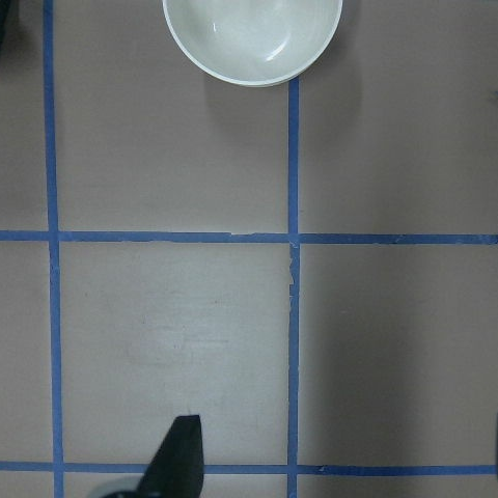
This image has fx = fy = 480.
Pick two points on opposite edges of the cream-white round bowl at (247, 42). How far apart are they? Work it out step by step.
Physical span ≈ 12.6 cm
Opposite edges: (177, 43), (328, 43)
Span in the image = 328 - 177 = 151 px
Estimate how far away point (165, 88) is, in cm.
47.3
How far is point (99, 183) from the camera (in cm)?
47.9
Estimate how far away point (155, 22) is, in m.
0.47
